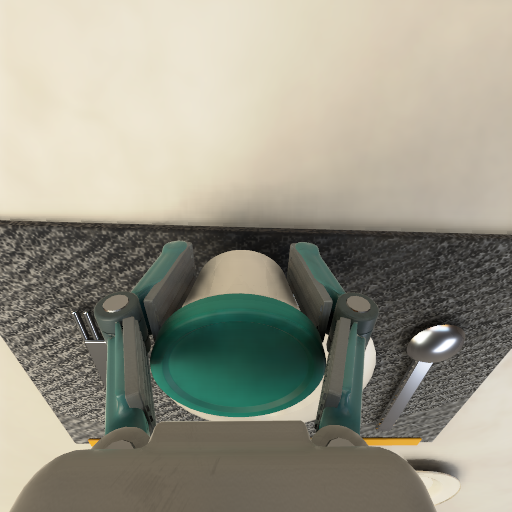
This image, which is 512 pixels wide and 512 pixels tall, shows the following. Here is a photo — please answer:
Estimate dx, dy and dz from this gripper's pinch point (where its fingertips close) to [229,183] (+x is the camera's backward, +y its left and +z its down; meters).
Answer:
(-0.022, 0.008, -0.050)

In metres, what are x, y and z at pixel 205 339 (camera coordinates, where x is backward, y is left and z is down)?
(-0.101, 0.019, 0.031)

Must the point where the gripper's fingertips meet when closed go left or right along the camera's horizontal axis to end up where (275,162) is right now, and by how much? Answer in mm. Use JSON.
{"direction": "right", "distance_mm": 18}

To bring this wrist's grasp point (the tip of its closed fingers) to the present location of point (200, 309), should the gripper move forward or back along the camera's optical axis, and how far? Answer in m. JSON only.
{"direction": "back", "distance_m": 0.042}

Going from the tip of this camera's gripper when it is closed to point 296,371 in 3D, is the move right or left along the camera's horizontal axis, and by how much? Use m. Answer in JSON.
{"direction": "right", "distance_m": 0.024}

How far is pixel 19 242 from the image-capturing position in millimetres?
167

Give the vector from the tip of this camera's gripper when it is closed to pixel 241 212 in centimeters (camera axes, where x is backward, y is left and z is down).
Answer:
(-3.2, 0.2, -3.5)

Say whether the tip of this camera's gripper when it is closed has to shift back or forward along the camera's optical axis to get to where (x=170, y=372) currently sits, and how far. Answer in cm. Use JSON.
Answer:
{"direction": "back", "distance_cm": 2.5}

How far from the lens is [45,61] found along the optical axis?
0.410 feet

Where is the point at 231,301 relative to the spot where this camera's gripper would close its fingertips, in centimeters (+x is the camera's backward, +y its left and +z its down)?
(4.2, 0.1, 0.8)

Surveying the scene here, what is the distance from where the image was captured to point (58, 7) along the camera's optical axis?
115mm

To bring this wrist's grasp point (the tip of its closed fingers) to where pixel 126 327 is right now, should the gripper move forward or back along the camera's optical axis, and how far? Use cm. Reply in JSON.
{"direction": "back", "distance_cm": 4.7}

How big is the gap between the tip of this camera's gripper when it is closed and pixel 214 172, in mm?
60

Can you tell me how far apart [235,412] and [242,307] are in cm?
6.5

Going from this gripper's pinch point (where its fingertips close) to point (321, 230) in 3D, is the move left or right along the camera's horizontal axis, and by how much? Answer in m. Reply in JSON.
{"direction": "right", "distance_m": 0.049}

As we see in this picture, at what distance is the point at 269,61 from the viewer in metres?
0.127

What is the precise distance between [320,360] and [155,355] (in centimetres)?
6.3

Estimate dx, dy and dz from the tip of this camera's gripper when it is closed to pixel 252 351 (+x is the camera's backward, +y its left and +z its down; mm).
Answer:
(31, -6, 29)

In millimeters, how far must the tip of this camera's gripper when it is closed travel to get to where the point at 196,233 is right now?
47

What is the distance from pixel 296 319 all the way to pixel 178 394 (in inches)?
2.51
